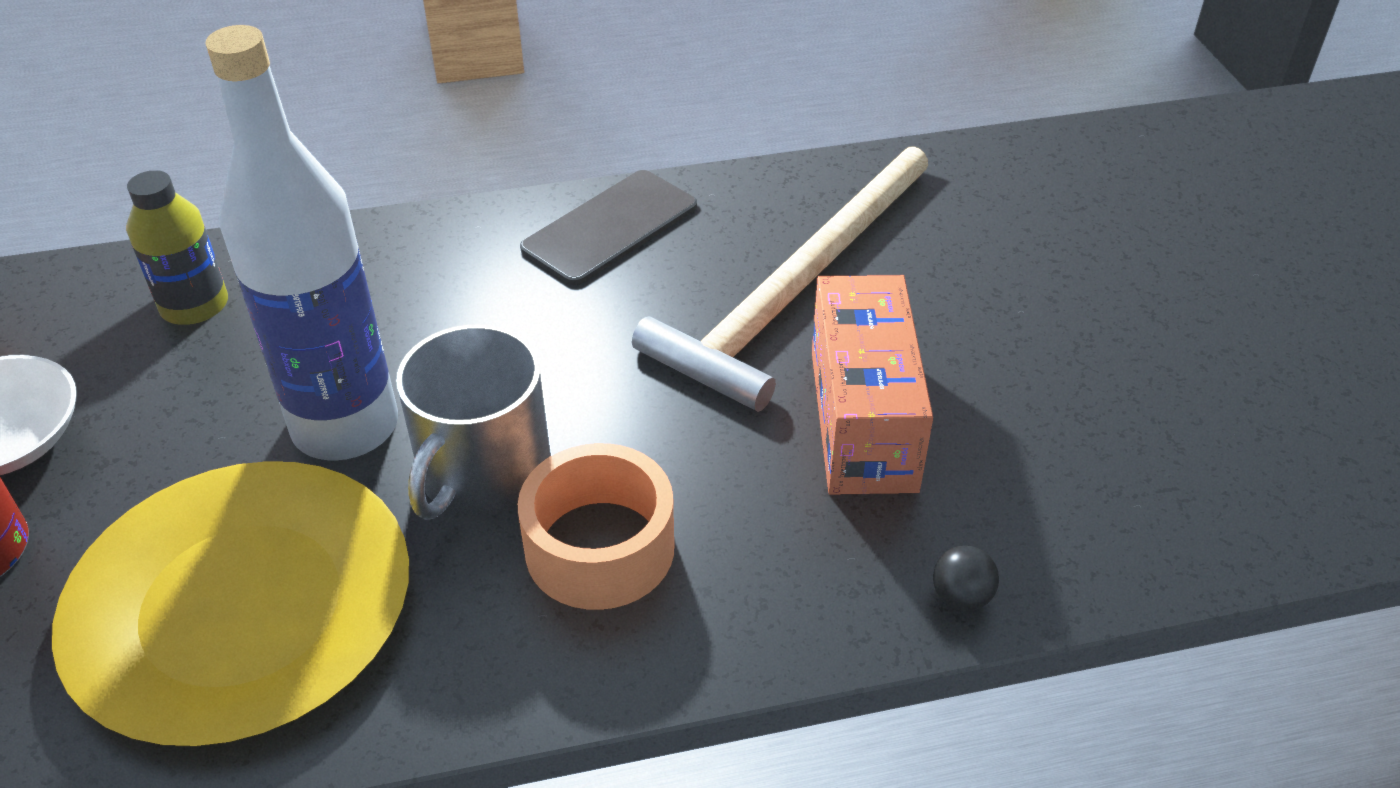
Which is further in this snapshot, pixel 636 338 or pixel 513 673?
pixel 636 338

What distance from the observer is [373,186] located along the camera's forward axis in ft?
8.252

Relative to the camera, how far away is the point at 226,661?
770mm

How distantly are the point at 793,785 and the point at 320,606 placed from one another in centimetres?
96.8

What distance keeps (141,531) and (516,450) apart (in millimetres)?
247

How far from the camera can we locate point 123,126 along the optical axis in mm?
2663

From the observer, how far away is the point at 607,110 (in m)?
2.701

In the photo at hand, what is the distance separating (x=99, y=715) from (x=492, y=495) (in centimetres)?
26.0

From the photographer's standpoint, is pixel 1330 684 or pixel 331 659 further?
pixel 1330 684

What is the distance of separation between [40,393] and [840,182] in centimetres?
64.8

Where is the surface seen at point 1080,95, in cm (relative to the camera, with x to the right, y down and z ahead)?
(80.8, -63.4, 273.7)

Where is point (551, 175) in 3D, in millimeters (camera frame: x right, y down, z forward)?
(-293, -430, 2539)

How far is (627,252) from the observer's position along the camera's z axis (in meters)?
1.041

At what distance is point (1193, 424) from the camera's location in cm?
91.0

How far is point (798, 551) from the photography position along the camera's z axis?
832mm

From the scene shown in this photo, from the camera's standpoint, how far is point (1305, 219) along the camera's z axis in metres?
1.075
